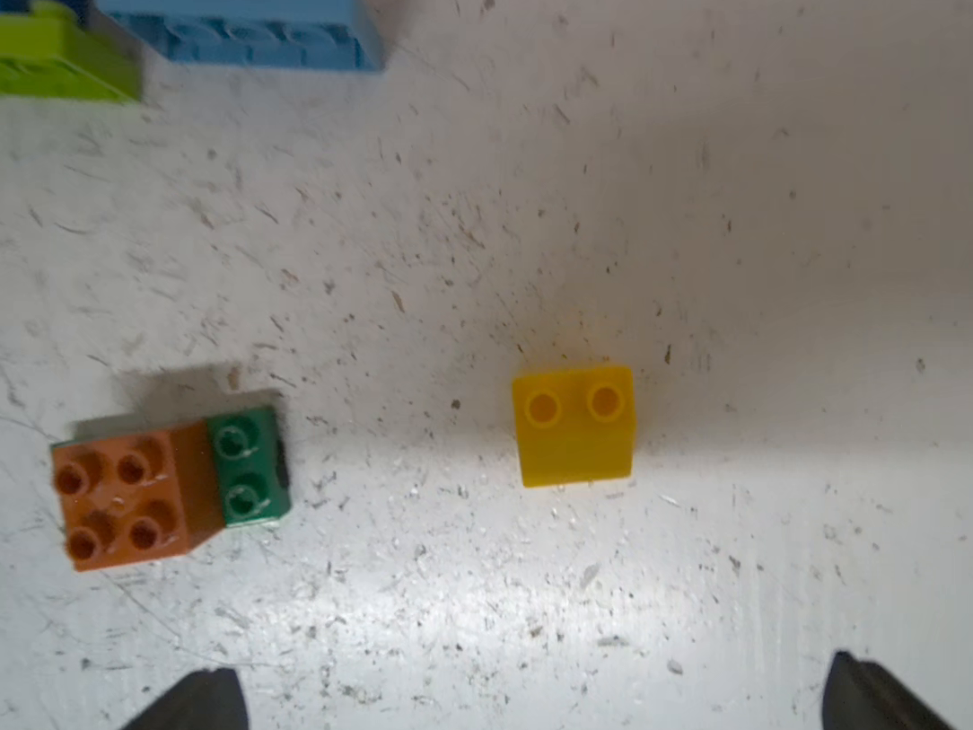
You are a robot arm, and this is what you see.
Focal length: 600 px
- Which way, right or left, should the view swing so the shot moves off the yellow brick at (573, 426) and onto the orange brick at (128, 496)?
Options: right | left
- left
- Nudging the green brick at (249, 471) sideways with fingers on its right side in the camera's view: toward the gripper or away from the gripper?
Options: toward the gripper | away from the gripper
- away from the gripper
- Going to the yellow brick at (573, 426) after the orange brick at (128, 496), would the gripper head left or right?
Options: right | left
- right
- If the camera pans left, does the green brick at (249, 471) leave the frame later or earlier than whatever is at the centre right now?
Options: later | earlier
- later
